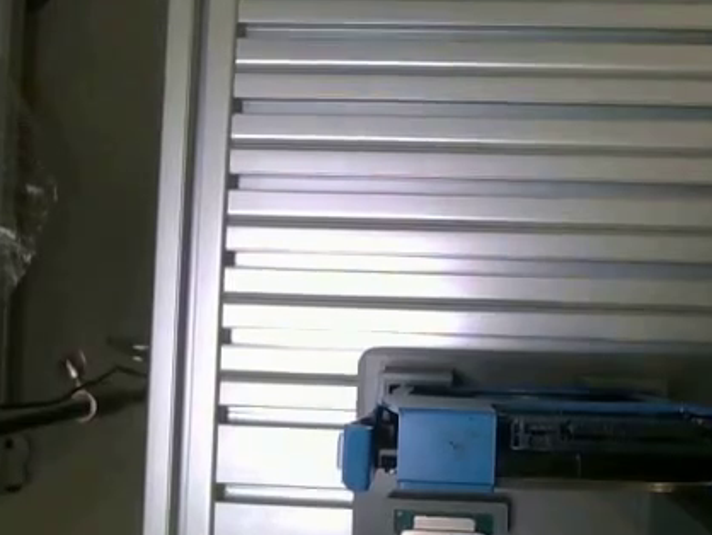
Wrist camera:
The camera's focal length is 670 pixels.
The distance of the surface at (568, 57) from the surface at (31, 408) is about 384 mm.
The depth at the surface at (217, 394) is 347 mm.
Out of the surface at (457, 91) and the surface at (38, 409), the one further from the camera is the surface at (38, 409).
Given the surface at (150, 41) and the surface at (663, 362), the farther one from the lens is the surface at (150, 41).
From the lens, the surface at (31, 408) is about 442 mm away.
In the real scene, the surface at (457, 91) and the surface at (150, 41) are separated by 1070 mm, point to point.
As the crow flies, the surface at (663, 362) to the surface at (38, 409) is 402 mm.
